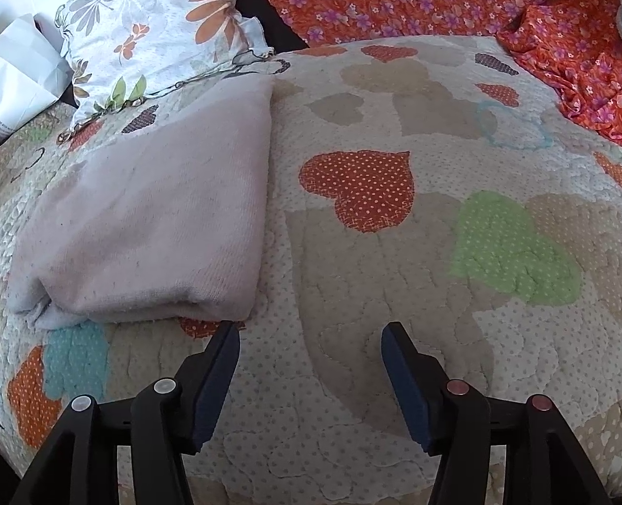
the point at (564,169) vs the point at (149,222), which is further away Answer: The point at (564,169)
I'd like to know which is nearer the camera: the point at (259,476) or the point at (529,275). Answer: The point at (259,476)
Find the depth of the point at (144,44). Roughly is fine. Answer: Around 38 centimetres
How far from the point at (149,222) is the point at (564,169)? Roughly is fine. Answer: Around 33 centimetres
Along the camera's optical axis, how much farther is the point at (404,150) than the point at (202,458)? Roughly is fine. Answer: Around 12 centimetres
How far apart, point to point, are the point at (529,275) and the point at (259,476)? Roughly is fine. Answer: Around 17 centimetres
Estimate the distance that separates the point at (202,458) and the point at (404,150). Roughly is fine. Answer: Around 25 centimetres
